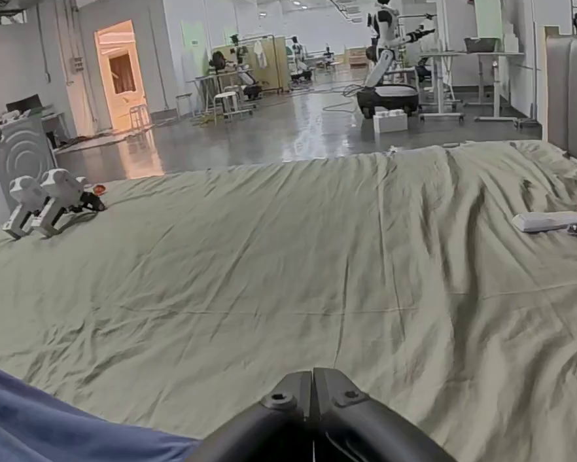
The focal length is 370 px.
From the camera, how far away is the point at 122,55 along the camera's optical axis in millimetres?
6658

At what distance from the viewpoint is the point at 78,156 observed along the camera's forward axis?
5540 mm

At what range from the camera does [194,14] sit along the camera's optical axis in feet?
22.19

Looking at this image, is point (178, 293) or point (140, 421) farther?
point (178, 293)

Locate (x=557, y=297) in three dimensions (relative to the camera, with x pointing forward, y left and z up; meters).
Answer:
(0.418, -0.367, -0.097)

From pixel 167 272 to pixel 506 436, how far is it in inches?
23.23

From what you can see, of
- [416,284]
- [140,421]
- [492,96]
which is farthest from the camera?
[492,96]

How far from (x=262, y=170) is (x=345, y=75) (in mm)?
6224

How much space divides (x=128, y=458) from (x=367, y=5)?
25.603ft

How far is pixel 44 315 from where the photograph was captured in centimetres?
58.9

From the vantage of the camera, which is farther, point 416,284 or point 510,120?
point 510,120

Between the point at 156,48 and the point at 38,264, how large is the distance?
6957 millimetres

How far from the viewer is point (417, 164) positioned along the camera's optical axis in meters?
0.98

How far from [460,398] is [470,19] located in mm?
5818

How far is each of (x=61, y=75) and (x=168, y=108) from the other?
2425mm

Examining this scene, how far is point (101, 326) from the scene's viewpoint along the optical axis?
1.771 feet

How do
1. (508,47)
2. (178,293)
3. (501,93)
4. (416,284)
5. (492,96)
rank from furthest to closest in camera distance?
(492,96) > (501,93) > (508,47) > (178,293) > (416,284)

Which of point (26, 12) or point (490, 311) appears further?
point (26, 12)

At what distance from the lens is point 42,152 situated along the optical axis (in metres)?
2.56

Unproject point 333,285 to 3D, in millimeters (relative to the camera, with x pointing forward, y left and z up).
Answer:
(555, -68, -83)

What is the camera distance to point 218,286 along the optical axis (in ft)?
1.97

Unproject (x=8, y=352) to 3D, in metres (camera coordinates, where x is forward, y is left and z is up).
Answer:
(0.495, 0.473, -0.207)

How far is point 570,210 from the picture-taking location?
590mm
